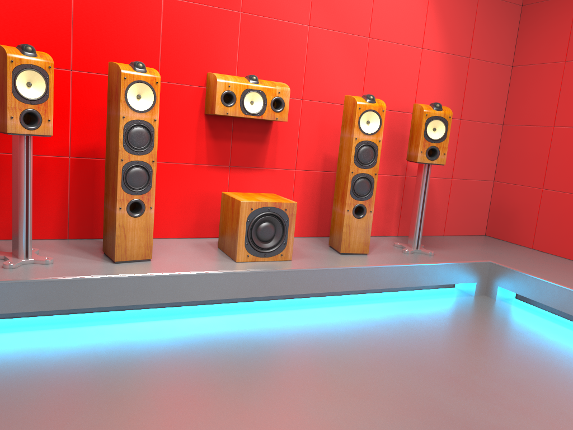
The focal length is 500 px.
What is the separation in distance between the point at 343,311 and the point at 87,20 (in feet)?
7.38

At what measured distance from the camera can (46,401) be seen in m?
1.76

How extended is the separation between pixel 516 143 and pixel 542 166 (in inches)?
13.0

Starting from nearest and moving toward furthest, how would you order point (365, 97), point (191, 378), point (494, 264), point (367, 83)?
point (191, 378) < point (365, 97) < point (494, 264) < point (367, 83)

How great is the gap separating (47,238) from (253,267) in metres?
1.27

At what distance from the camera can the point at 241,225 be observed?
283cm

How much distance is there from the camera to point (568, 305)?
2971mm

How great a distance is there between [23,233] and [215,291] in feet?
3.26

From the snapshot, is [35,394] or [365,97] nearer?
[35,394]

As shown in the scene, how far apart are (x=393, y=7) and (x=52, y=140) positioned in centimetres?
255

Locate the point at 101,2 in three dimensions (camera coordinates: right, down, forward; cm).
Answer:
(-107, -122, 286)

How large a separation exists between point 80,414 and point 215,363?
605 mm

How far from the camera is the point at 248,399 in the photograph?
6.21 ft

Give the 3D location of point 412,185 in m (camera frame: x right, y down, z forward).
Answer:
(1.03, -0.25, 4.08)

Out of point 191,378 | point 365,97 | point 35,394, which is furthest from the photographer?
point 365,97

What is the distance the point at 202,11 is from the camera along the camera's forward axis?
3110mm

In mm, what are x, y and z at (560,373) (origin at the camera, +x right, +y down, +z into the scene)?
(1313, 758, 2378)

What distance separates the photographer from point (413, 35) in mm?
3807

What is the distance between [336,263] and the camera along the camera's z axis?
3036 mm

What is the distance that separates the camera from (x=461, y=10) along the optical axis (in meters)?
3.96

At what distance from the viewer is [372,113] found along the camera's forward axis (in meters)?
3.16

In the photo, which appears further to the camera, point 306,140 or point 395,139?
point 395,139

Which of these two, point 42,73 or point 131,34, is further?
point 131,34
